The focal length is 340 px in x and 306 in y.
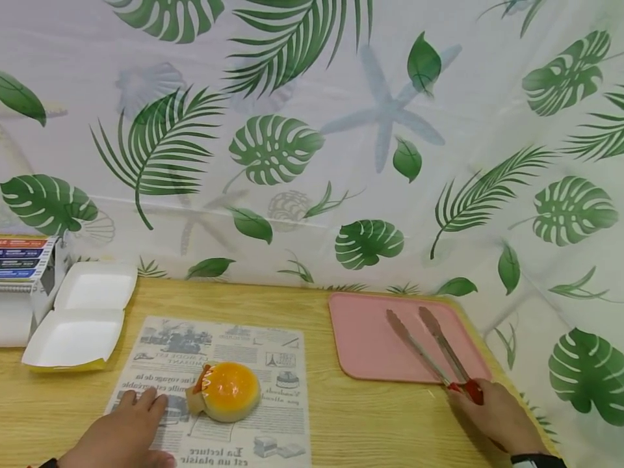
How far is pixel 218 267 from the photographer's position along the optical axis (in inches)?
26.97

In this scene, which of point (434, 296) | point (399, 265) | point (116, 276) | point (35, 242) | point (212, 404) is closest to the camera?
point (212, 404)

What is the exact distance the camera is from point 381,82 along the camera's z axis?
0.495m

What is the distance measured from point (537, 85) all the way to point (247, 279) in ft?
2.036

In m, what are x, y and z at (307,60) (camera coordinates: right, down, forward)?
(-0.007, -0.264, 0.462)

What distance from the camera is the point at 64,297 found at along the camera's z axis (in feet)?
1.874

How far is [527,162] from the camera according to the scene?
64.6cm

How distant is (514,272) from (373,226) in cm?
30.7

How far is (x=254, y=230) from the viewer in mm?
641

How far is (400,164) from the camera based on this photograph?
0.586 meters

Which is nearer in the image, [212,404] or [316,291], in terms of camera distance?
[212,404]

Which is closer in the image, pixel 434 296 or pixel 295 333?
pixel 295 333

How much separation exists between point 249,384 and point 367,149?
0.454 m

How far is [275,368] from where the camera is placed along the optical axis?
0.585m

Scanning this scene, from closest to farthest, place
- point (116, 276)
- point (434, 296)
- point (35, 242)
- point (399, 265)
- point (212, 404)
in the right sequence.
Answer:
point (212, 404) < point (35, 242) < point (116, 276) < point (399, 265) < point (434, 296)

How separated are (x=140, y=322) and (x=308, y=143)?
46.7 centimetres

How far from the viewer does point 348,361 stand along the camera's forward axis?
2.072ft

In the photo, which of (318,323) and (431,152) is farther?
(318,323)

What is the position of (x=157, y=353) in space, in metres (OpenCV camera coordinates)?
(-0.264, 0.226, 0.557)

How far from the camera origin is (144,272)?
67.8 centimetres

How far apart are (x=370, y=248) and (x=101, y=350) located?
1.676 ft

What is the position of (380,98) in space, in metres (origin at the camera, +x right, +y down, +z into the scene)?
(0.101, -0.223, 0.510)

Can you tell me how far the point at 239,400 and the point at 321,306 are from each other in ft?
0.954
